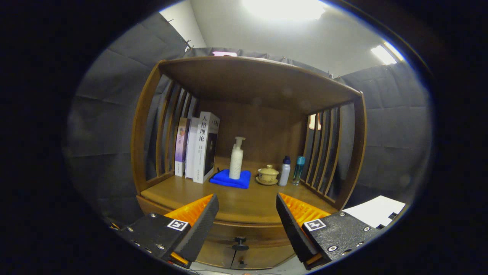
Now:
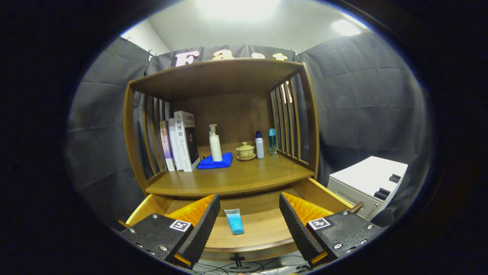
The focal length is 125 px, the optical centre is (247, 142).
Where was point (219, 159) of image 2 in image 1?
[237, 177]
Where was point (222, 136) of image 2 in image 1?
[246, 152]
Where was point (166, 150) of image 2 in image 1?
[179, 152]
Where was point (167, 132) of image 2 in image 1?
[186, 132]
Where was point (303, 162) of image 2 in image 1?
[328, 199]
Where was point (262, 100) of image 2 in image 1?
[298, 123]
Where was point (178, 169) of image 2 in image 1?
[187, 176]
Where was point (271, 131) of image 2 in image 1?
[301, 159]
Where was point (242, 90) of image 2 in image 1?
[281, 106]
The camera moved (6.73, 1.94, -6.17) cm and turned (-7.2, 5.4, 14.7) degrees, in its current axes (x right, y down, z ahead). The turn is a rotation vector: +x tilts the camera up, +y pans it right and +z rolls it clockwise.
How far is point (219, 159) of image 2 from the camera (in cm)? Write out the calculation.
Same point in image 1: (237, 177)
Lens distortion: too large to triangulate
Depth by eye ≈ 52.2 cm
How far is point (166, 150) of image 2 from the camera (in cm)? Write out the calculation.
Same point in image 1: (179, 152)
Lens distortion: too large to triangulate
Depth by eye ≈ 43.2 cm
